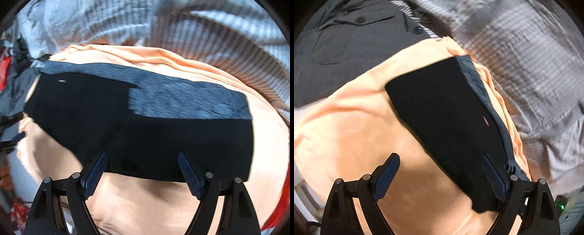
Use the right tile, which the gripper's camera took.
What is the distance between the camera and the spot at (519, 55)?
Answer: 0.197m.
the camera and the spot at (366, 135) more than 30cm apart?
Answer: No.
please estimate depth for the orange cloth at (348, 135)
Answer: 0.114m.
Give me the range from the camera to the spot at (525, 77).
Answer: 0.223m.
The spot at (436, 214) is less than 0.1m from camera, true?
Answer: No.
